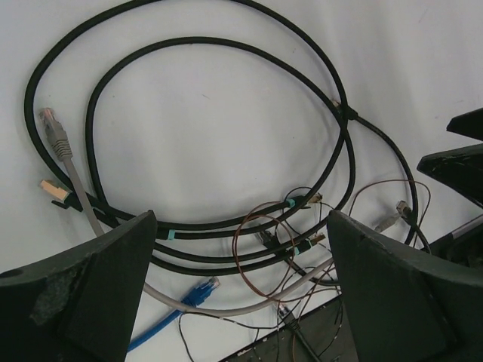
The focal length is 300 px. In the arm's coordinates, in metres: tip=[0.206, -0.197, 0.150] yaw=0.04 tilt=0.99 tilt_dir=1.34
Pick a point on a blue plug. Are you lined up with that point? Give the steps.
Blue plug: pixel (199, 289)
Going straight down, the gripper lands at: (187, 210)
Error right in the image ≈ 0.011 m
Error up in the image ≈ -0.075 m
Image right, in the arm's axes = (cos(yaw), sin(yaw)) = (cos(0.04), sin(0.04)) = (0.999, 0.040)
Image up, in the arm's axes = (-sin(yaw), cos(yaw)) = (-0.040, 0.999)
Move = error right × image right + error up × image up = 0.011 × (0.999, 0.040) + (-0.075) × (-0.040, 0.999) = (0.014, -0.074) m
New position = tip + move = (0.206, -0.197) + (0.014, -0.074) = (0.220, -0.271) m
Length of the move = √(0.014² + (-0.074)²) = 0.075 m
Lined up (within 0.02 m)? 0.075 ≥ 0.02, so no
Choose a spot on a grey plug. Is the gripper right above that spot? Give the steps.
Grey plug: pixel (50, 124)
Going straight down, the gripper lands at: (187, 210)
Error right in the image ≈ -0.111 m
Error up in the image ≈ 0.071 m
Image right, in the arm's axes = (cos(yaw), sin(yaw)) = (cos(0.04), sin(0.04)) = (0.999, 0.040)
Image up, in the arm's axes = (-sin(yaw), cos(yaw)) = (-0.040, 0.999)
Move = error right × image right + error up × image up = -0.111 × (0.999, 0.040) + 0.071 × (-0.040, 0.999) = (-0.114, 0.066) m
New position = tip + move = (0.206, -0.197) + (-0.114, 0.066) = (0.092, -0.131) m
Length of the move = √((-0.114)² + 0.066²) = 0.132 m
Lined up (within 0.02 m)? 0.132 ≥ 0.02, so no
